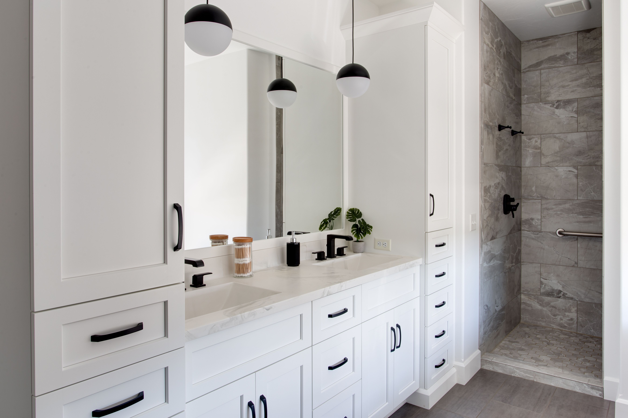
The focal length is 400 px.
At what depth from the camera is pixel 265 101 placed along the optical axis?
2.22 m

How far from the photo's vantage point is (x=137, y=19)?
108cm

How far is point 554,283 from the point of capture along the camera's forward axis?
381 cm

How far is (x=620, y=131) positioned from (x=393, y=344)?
1.87 meters

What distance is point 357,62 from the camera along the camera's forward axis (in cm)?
277

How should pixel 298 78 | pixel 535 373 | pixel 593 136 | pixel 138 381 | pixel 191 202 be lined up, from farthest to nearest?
pixel 593 136, pixel 535 373, pixel 298 78, pixel 191 202, pixel 138 381

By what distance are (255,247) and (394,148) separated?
112cm

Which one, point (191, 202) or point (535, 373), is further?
point (535, 373)

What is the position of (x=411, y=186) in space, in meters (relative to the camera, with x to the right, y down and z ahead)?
(0.62, -0.14, 2.54)

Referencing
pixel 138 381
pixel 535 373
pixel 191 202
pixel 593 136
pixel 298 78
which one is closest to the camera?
pixel 138 381

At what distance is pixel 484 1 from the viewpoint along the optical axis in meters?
3.04

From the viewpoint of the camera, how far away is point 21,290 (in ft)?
3.10

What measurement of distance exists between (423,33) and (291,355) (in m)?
2.00

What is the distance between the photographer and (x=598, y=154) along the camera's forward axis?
3.58m

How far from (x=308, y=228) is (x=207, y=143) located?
91 cm

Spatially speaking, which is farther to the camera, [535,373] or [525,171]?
[525,171]

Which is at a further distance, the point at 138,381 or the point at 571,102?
the point at 571,102

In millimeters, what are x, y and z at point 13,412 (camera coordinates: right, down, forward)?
(-720, 488, 965)

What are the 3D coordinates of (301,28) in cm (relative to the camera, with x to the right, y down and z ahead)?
(-8, -108, 241)

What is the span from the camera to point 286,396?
1.57 metres

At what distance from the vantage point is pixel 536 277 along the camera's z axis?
390cm

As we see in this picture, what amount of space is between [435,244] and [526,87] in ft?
7.58

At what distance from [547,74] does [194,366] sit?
401 cm
